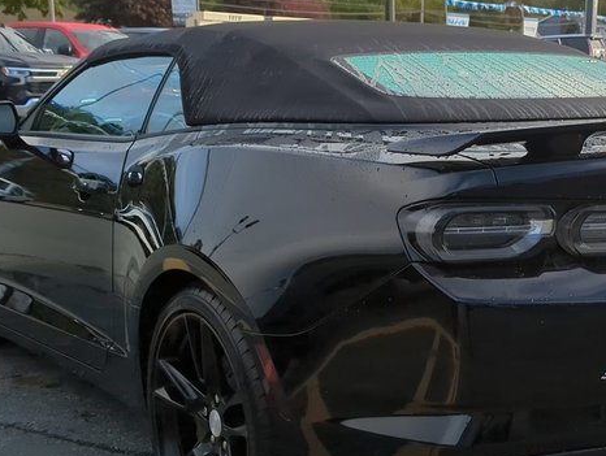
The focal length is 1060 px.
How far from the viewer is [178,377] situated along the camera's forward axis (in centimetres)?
306

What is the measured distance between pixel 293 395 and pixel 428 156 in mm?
656

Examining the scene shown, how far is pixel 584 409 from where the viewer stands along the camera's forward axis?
7.31ft

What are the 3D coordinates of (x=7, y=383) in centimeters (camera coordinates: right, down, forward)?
(-126, 68, 472)

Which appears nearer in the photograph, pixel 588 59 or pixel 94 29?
pixel 588 59

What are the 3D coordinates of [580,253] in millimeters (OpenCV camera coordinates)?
(606, 56, 2259)

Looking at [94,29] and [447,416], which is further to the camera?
[94,29]

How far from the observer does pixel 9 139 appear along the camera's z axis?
4372 mm

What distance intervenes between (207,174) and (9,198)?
1692 mm

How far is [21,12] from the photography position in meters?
63.5

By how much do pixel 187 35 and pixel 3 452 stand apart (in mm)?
1609

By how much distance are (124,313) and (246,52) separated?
3.01ft

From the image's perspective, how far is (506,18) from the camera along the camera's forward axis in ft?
258

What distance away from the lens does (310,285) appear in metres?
2.46

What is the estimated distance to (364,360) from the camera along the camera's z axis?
7.74 ft

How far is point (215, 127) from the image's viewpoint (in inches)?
125

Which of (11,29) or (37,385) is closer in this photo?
(37,385)

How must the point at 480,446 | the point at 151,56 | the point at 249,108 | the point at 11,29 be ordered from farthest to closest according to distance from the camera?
1. the point at 11,29
2. the point at 151,56
3. the point at 249,108
4. the point at 480,446

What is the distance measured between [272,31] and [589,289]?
1.76 metres

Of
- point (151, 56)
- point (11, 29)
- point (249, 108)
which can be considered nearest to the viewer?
point (249, 108)

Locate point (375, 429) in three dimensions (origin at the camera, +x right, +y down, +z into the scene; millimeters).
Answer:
(162, 453, 2356)

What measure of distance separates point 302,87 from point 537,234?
3.81 feet

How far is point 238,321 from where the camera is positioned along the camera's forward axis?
8.69ft
